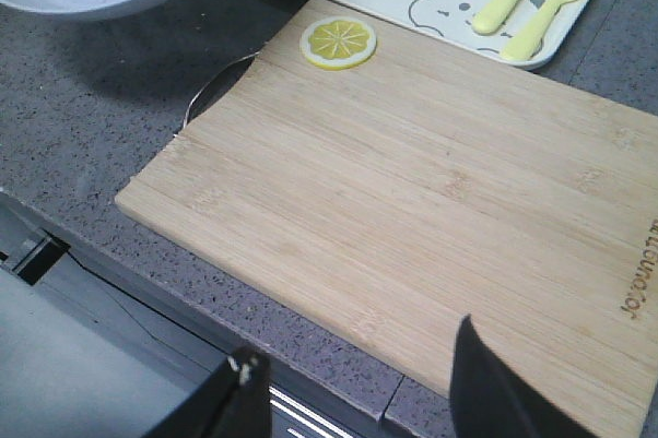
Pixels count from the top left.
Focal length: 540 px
TCP lateral offset to the light wooden cutting board at (419, 188) ... Right: 4cm.
fingers to the light wooden cutting board at (419, 188) forward along the gripper's pointing direction ... 24cm.
